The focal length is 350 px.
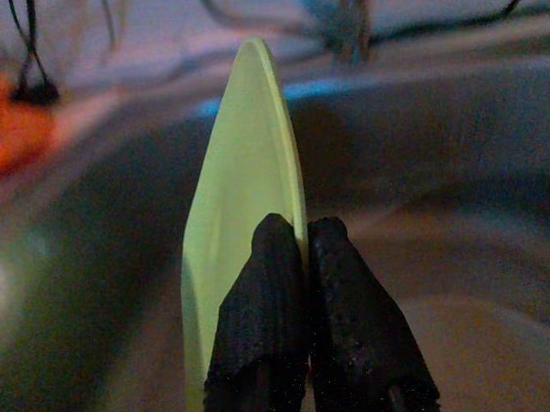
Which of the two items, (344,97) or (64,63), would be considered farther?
(64,63)

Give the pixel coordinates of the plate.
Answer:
(245, 196)

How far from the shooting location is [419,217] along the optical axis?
0.373 m

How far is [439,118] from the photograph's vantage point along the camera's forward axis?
12.37 inches

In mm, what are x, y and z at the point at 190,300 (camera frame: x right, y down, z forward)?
(-65, 76, 261)

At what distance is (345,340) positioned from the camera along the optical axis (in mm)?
59

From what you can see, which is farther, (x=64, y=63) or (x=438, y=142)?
(x=64, y=63)

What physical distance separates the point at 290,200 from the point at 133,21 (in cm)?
39.9

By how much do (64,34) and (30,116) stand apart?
0.124m

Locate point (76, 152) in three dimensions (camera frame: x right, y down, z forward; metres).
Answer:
(-0.180, -0.044, 0.308)

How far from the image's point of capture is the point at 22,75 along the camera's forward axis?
16.46 inches

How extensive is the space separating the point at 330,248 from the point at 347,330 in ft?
0.065

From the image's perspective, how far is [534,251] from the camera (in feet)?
1.056

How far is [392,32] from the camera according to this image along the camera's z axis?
35.9 centimetres

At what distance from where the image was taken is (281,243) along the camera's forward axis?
7.8cm

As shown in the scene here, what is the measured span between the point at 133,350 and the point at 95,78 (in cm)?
32.9

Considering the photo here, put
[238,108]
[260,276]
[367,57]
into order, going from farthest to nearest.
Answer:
[367,57] → [238,108] → [260,276]

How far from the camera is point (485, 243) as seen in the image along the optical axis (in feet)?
1.135
